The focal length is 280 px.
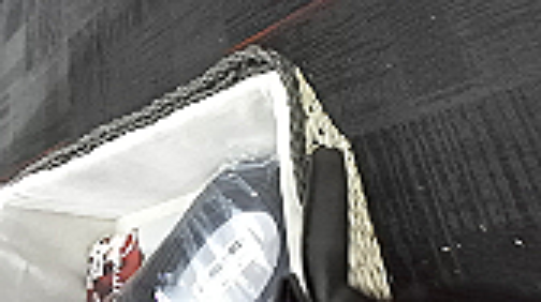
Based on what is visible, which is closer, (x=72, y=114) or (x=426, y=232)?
(x=426, y=232)

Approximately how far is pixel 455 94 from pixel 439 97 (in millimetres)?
18

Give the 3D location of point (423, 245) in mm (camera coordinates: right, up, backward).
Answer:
(203, -117, -353)

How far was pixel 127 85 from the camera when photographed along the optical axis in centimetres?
73.4

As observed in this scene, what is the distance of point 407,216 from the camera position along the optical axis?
1.203 ft

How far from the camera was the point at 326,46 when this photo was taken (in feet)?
1.50

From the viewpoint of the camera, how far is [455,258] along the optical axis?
0.34 metres

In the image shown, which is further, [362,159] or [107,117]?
[107,117]

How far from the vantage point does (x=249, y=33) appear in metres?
0.55

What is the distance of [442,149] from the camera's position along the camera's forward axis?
356mm

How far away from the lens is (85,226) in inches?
16.34

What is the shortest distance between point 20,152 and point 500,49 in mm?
1370

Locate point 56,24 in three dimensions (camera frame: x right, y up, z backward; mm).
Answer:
(-753, 474, -1019)

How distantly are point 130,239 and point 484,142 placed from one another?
1.596 feet

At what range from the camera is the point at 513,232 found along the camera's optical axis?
1.020ft

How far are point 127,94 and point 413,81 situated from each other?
0.66 meters

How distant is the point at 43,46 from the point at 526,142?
1399mm

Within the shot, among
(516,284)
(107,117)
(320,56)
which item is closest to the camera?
(516,284)

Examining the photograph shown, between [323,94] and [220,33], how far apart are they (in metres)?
0.28

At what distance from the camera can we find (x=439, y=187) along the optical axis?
35.2 cm

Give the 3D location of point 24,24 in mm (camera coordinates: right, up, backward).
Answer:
(-1020, 555, -1192)

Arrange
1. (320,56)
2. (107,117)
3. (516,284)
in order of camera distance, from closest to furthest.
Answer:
(516,284) → (320,56) → (107,117)

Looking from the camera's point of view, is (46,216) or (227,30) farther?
(227,30)
